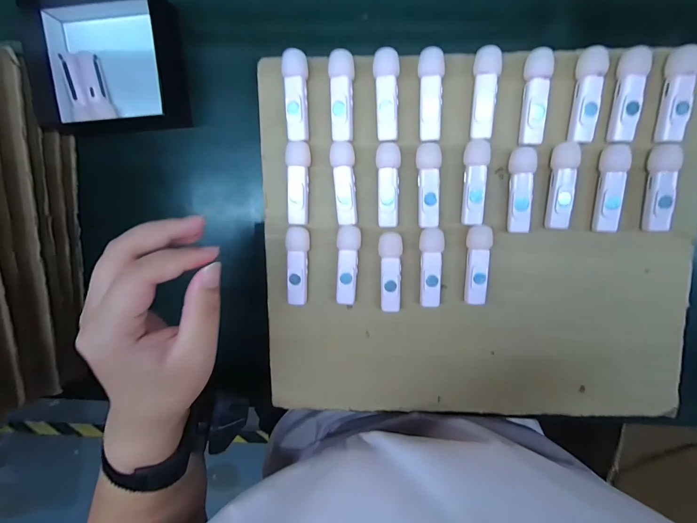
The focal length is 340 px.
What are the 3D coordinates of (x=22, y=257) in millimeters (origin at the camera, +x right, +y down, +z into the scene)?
(-271, -3, 287)

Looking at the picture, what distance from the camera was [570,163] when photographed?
26.5 centimetres

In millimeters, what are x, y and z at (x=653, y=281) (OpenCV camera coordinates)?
(251, 17, 283)

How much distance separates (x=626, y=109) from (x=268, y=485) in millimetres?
391

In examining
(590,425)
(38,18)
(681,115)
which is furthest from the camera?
(590,425)

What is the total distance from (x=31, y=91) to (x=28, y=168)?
6.4cm

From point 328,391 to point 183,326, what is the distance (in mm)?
154

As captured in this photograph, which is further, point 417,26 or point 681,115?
point 417,26

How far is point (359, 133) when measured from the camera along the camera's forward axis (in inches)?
10.83

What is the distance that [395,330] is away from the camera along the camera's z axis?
30.2 centimetres

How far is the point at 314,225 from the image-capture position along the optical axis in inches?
11.49

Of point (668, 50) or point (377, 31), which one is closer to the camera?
point (668, 50)

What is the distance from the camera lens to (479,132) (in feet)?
0.868

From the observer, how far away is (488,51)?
252mm

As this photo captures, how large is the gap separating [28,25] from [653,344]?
58.2 cm

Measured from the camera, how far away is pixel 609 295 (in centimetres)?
28.9

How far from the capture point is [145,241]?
0.198 meters

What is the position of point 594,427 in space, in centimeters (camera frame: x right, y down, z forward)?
(31.5, 21.3, 44.1)

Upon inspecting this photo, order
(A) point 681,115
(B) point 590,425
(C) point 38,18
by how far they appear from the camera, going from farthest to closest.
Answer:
(B) point 590,425
(C) point 38,18
(A) point 681,115

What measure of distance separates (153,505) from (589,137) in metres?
0.450

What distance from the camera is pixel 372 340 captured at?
0.996 feet

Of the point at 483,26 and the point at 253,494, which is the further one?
the point at 483,26

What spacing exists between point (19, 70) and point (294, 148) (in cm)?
22.8
